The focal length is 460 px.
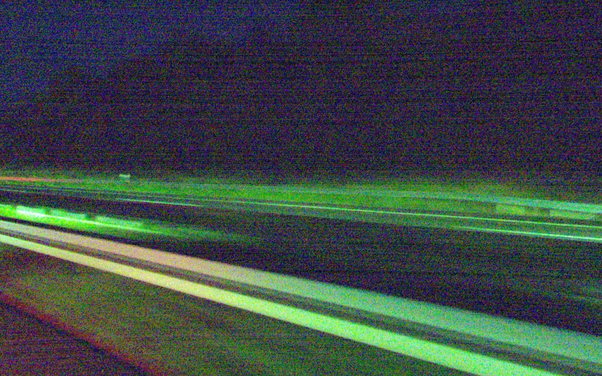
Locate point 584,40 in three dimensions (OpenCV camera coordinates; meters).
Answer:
(13.60, -6.95, 22.96)

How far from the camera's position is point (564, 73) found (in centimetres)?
2351

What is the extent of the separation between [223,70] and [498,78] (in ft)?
78.2

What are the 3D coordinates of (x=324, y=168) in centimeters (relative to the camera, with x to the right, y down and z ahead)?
(146, -127, 3072)

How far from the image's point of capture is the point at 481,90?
96.3ft

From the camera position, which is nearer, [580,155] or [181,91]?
[580,155]

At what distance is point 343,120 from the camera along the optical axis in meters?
30.6

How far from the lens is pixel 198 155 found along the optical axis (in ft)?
129

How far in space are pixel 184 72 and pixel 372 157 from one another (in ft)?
72.7

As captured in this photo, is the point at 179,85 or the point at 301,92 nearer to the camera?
the point at 301,92

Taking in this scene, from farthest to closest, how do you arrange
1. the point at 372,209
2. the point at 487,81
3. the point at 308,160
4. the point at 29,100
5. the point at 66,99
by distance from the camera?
the point at 29,100 → the point at 66,99 → the point at 308,160 → the point at 487,81 → the point at 372,209

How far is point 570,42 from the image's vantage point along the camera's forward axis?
955 inches

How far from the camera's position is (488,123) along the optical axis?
25.1 m

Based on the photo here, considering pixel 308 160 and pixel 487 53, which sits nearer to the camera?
pixel 487 53

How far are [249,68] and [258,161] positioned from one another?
7764mm

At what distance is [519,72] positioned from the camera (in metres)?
25.1

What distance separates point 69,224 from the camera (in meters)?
11.9

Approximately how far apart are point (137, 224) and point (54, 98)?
55548mm

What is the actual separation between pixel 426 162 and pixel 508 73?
20.4ft

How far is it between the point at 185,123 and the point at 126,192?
7.70 m

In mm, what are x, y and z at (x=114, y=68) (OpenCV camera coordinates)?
(-22588, -13997, 53154)

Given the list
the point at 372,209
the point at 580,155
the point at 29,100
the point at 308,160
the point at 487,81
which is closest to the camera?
the point at 372,209

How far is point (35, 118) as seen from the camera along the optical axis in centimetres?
6002
